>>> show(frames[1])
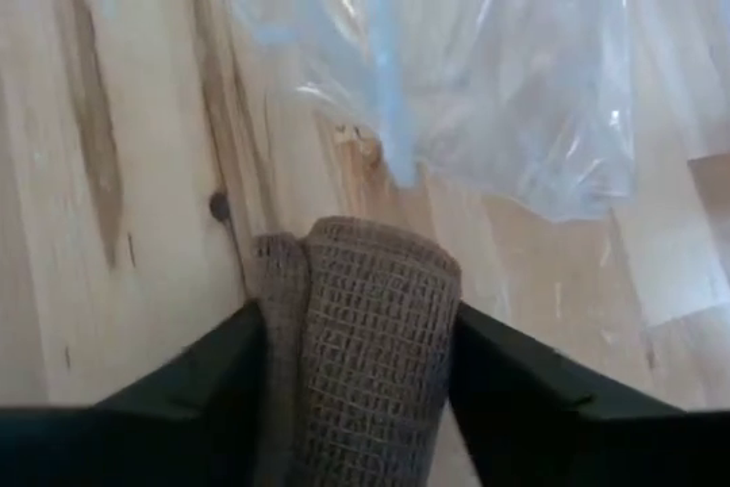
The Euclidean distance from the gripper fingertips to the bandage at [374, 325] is 2.1 centimetres.
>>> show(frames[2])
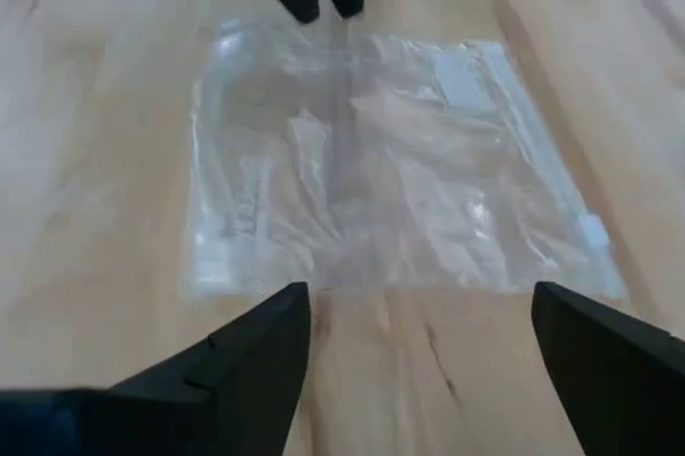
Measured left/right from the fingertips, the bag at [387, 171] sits 1.0 centimetres to the left.
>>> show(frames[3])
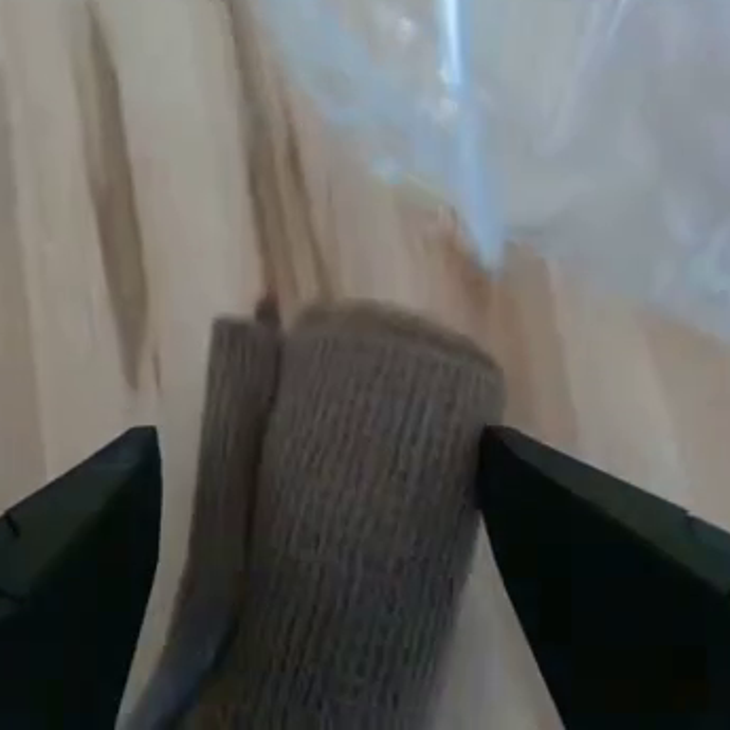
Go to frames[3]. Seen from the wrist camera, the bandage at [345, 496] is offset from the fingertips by 0.2 centimetres to the right.
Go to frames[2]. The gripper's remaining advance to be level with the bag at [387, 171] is 9.0 centimetres.
